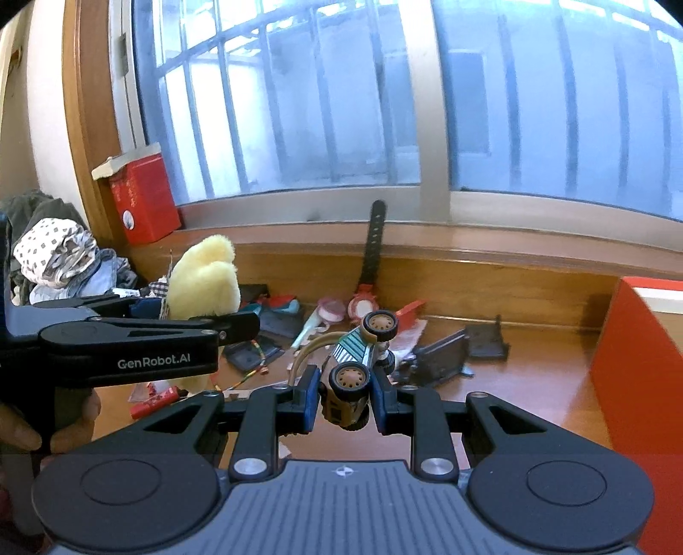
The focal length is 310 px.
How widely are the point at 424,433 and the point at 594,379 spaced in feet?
1.058

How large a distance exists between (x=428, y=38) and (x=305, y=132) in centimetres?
34.0

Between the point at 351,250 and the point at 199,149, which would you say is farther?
the point at 199,149

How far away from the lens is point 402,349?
1.161 feet

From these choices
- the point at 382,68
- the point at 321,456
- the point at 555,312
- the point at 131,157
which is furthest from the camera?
the point at 131,157

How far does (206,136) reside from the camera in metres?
0.661

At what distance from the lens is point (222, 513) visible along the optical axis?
4.2cm

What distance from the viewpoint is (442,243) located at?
1.290ft

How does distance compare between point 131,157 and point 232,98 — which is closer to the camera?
point 131,157

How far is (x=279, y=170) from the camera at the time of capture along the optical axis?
0.654 meters

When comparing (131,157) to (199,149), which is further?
(199,149)

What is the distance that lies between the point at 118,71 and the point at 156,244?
48.9cm

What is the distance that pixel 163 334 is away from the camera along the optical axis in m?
0.122

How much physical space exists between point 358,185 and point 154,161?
1.512ft

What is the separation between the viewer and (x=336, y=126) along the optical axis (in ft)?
1.846

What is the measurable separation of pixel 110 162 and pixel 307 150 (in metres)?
0.426

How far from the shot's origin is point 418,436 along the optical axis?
0.069 meters

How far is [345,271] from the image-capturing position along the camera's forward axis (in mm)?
424

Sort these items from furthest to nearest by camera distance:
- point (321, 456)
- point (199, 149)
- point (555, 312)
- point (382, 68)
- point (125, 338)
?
point (199, 149), point (382, 68), point (555, 312), point (321, 456), point (125, 338)

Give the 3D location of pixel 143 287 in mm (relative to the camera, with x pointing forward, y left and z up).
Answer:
(622, 461, 23)

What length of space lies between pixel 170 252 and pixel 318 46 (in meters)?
0.494

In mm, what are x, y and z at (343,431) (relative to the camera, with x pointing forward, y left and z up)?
(280, 2, -125)

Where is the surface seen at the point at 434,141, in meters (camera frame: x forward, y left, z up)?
(0.390, -0.123, 0.216)
